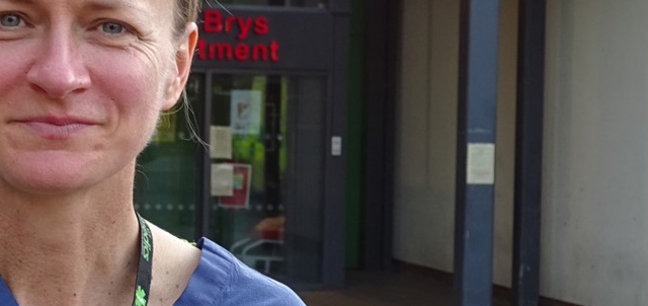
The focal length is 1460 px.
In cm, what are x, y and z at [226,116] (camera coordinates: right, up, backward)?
(-102, 39, -1531)

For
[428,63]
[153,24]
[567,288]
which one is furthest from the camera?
[428,63]

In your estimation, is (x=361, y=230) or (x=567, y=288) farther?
(x=361, y=230)

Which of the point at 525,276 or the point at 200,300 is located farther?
the point at 525,276

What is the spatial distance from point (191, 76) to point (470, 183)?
14.8 ft

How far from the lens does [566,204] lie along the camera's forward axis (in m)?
13.6

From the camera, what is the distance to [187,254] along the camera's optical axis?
169 cm

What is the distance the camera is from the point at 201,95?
49.4 feet

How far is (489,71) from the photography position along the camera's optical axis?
11.5 meters

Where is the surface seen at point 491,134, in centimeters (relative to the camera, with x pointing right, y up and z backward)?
(131, 15, -1149)

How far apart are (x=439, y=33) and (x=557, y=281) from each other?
3930 millimetres

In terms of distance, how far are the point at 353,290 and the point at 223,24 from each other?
3.18m

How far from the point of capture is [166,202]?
1543cm

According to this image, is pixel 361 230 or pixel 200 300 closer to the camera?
pixel 200 300

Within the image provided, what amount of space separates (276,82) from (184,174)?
1.38m

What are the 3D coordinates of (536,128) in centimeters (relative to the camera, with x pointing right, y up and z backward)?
(199, 23, -1380)

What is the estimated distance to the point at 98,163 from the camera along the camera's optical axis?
5.01ft

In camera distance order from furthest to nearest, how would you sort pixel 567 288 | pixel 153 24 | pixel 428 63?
pixel 428 63
pixel 567 288
pixel 153 24

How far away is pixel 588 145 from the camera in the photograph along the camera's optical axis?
43.3 feet

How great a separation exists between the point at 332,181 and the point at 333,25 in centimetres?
166

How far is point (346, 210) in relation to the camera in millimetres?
17823

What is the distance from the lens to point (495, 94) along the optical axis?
11.4m

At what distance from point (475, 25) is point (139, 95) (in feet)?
32.7
